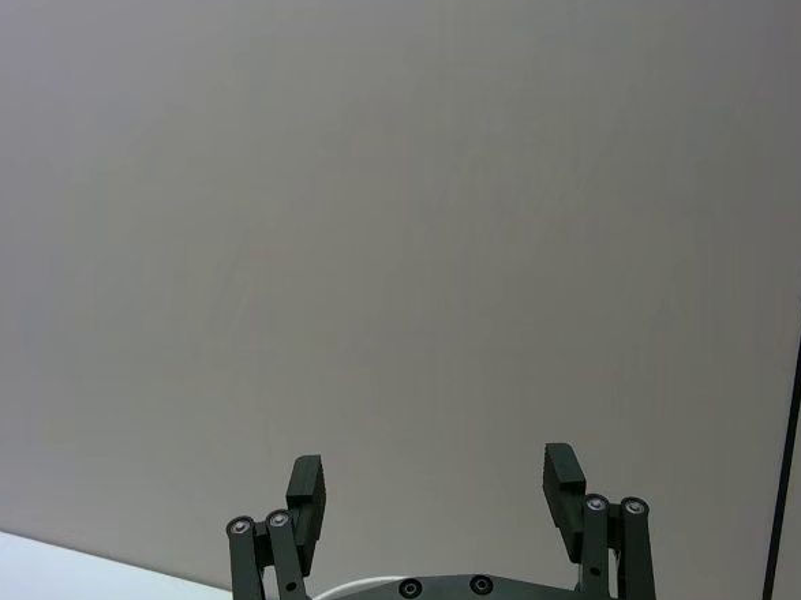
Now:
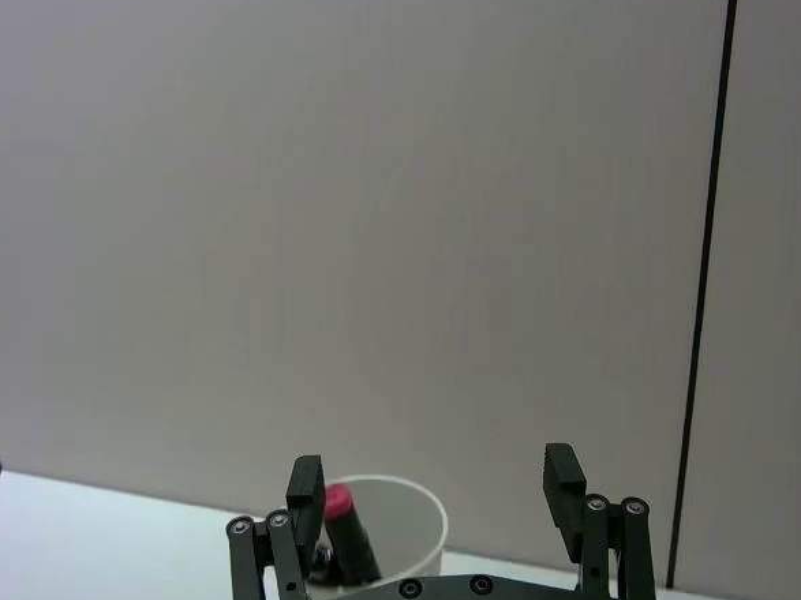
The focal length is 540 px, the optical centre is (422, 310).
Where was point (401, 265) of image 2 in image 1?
[443, 319]
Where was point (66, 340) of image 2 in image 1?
[56, 382]
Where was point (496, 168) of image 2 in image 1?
[560, 213]
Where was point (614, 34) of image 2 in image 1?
[709, 67]
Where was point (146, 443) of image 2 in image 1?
[136, 504]
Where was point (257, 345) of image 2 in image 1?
[270, 401]
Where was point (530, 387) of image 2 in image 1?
[587, 468]
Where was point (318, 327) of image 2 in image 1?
[341, 385]
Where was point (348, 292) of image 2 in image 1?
[379, 346]
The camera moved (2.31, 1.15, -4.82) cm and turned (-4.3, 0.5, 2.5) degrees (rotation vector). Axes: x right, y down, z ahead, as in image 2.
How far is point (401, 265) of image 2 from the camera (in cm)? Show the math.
Match in image 1: (443, 319)
Lens distortion: small
Corrected for the turn = (443, 319) rotated by (4.3, -0.5, -2.5) degrees = (438, 278)
Disparity in x = 438 − 401 = 37 px
Pixels from centre = 438 − 422 = 16 px
Depth = (focal length × move right − pixels from centre × move ahead) ÷ disparity = (540 × 2.31 − 16 × (-4.82)) ÷ 37 = (1247.4 − (-77.12)) ÷ 37 = 1324.52 ÷ 37 = 35.8 cm
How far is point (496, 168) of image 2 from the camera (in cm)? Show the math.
Match in image 1: (560, 213)
Lens distortion: small
Corrected for the turn = (560, 213) rotated by (4.3, -0.5, -2.5) degrees = (552, 165)
Disparity in x = 552 − 496 = 56 px
Pixels from centre = 552 − 422 = 130 px
Depth = (focal length × move right − pixels from centre × move ahead) ÷ disparity = (540 × 2.31 − 130 × (-4.82)) ÷ 56 = (1247.4 − (-626.6)) ÷ 56 = 1874 ÷ 56 = 33.5 cm
